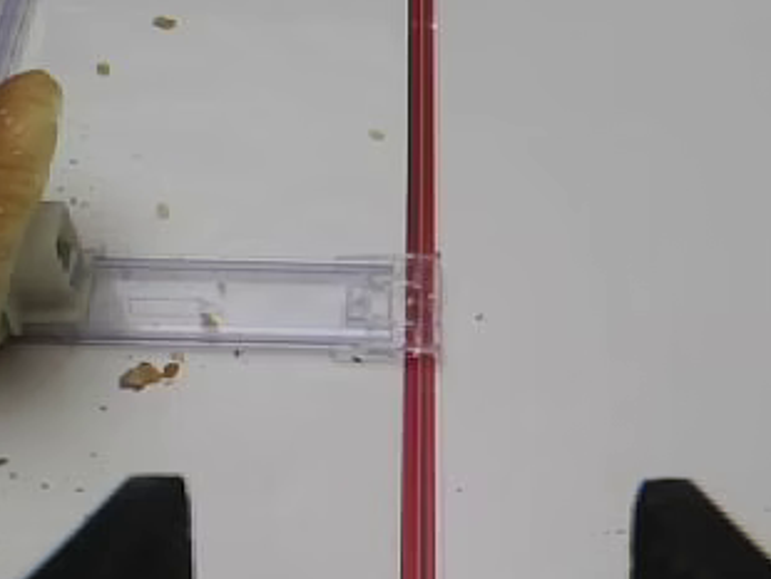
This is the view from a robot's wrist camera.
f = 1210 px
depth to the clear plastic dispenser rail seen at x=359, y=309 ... 0.409 m
